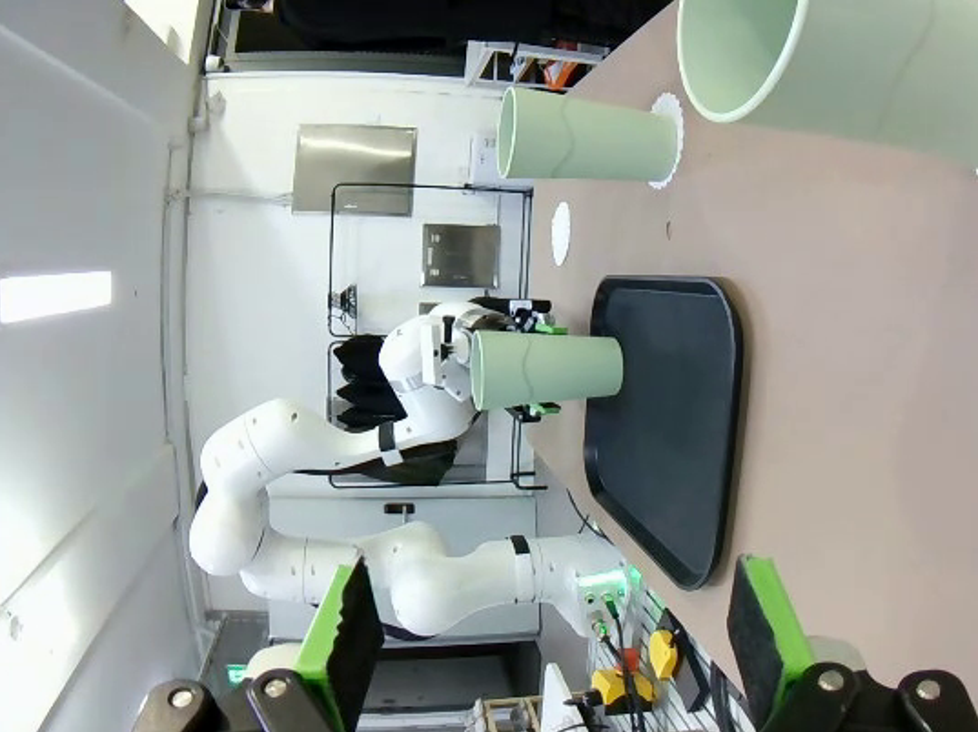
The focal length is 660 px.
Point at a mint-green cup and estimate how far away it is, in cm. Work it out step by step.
Position in the image: (516, 370)
Edge pixels: (470, 371), (621, 371)
Apparent size = 621 - 470 = 151 px
Actual size ~ 16.6 cm
Depth = focal length * actual size / apparent size = 660 * 16.6 / 151 = 72.6 cm
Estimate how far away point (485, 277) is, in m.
4.400
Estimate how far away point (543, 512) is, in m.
4.567
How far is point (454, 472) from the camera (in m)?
4.528
